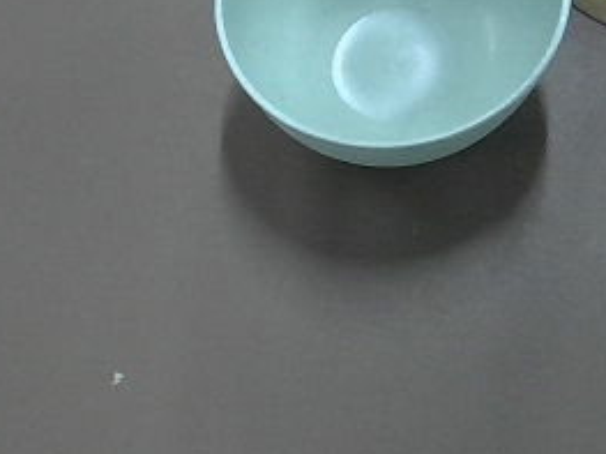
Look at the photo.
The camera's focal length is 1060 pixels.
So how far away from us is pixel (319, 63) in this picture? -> It's about 451 mm away.
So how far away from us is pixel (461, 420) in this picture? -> It's about 401 mm away.
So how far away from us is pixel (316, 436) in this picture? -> It's about 405 mm away.
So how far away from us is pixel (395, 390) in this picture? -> It's about 408 mm away.
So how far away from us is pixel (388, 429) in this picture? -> It's about 403 mm away.
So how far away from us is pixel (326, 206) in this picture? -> It's about 441 mm away.
